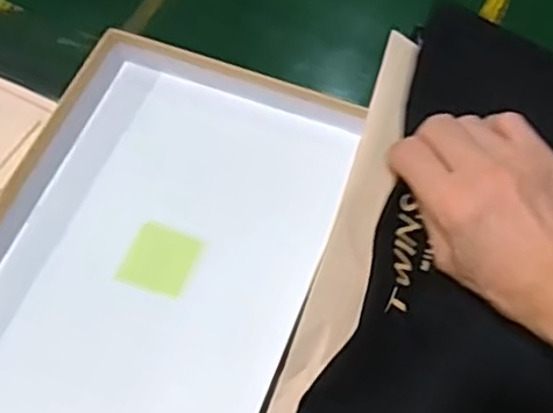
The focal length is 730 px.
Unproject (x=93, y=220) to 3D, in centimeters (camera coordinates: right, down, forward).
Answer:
(-14.3, 1.3, 62.1)

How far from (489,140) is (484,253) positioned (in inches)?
2.46

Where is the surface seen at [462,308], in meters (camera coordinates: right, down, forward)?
(0.111, 0.061, 0.422)

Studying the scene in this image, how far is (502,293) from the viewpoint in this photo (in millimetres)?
357

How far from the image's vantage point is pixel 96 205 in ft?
2.041

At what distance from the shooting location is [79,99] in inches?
24.52

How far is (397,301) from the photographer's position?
407mm

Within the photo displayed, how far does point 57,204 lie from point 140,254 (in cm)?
8.8

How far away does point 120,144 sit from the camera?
0.636 meters

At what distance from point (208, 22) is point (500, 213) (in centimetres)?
45.6

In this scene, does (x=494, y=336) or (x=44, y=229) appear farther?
(x=44, y=229)

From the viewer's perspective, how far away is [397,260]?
0.421m

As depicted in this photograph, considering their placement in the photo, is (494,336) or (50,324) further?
(50,324)

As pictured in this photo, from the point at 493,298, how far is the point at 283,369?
0.409 ft

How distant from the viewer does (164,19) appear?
0.734 meters

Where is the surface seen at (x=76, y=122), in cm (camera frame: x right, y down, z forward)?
(-15.5, -6.5, 62.2)

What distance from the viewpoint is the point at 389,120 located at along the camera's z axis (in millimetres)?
446

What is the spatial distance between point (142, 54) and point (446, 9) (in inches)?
11.51

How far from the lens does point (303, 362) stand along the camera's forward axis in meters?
0.413

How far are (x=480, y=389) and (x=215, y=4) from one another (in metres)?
0.468
